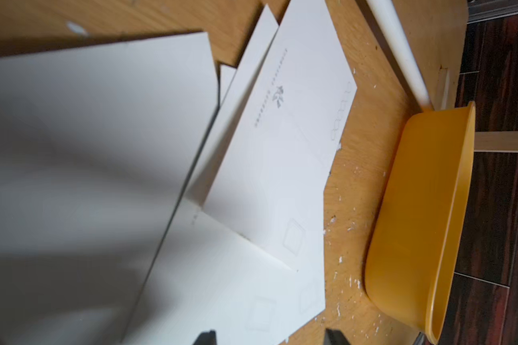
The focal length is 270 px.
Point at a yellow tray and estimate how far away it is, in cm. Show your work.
Position in the image: (418, 230)
Opposite edges: (399, 320), (440, 111)
Size in pixels = √((440 − 399)² + (320 − 111)²) = 213 px
Physical size ≈ 21.3 cm
Depth = focal length × physical size ÷ size in pixels = 270 × 21.3 ÷ 213 = 27.0 cm
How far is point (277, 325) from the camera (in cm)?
16.6
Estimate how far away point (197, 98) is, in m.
0.10
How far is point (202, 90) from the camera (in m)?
0.10
